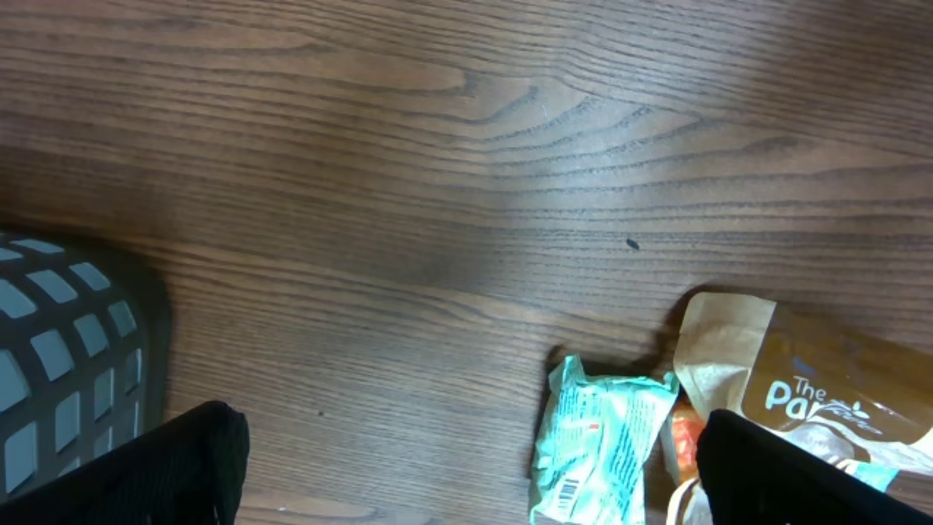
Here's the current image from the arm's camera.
Prompt: Tell me whether the barcode is above or below the gripper axis in the wrist view, and how far. [centimeters] Roughly is fine.
Response: 18cm down

Prompt: State whether the barcode appears left or right of the gripper.
Response: right

Prompt: Compute the distance between the fingertips and the teal packet. [centimeters] Roughly is fine.
Response: 19cm

Prompt: Along the gripper's pointing direction, how far is the fingertip plane from the barcode? [centimeters] Roughly is fine.
Response: 13cm

